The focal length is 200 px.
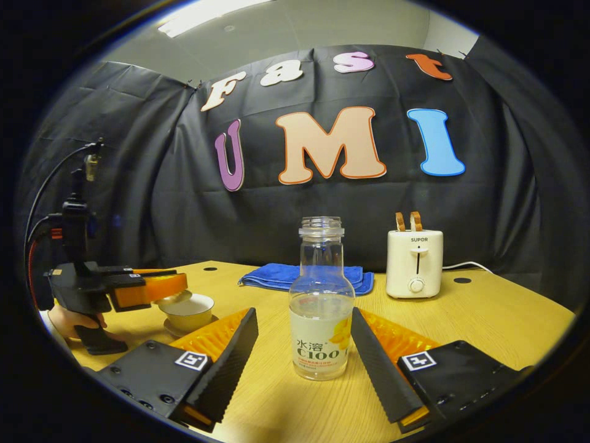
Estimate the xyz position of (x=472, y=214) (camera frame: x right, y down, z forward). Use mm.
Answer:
(564, -32, 432)

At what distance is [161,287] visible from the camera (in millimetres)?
192

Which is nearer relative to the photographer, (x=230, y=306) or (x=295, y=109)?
(x=230, y=306)

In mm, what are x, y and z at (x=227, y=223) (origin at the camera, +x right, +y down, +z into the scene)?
(-291, 6, 809)

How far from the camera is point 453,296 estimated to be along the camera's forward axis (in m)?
0.292

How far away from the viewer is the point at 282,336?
9.78 inches

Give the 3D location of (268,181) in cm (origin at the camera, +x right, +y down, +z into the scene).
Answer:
(-10.0, -17.2, 72.0)

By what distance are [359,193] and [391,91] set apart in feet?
1.619

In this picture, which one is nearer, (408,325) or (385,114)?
(408,325)

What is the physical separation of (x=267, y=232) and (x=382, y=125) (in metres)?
0.609

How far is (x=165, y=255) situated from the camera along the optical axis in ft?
2.572

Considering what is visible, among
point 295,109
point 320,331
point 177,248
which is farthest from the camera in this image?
point 177,248

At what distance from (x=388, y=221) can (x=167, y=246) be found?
94.6 centimetres

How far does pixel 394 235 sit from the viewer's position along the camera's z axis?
1.210 feet

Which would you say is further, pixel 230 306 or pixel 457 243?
pixel 457 243

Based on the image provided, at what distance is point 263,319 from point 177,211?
2.535 ft

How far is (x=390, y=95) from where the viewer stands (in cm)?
51.7

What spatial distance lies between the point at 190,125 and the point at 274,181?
0.692 m

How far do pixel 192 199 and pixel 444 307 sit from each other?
1042 millimetres

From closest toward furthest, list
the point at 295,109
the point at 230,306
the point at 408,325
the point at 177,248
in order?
the point at 408,325
the point at 230,306
the point at 295,109
the point at 177,248

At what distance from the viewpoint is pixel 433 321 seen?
0.222 meters

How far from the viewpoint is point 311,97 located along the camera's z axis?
64.0 centimetres

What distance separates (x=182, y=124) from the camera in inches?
33.17
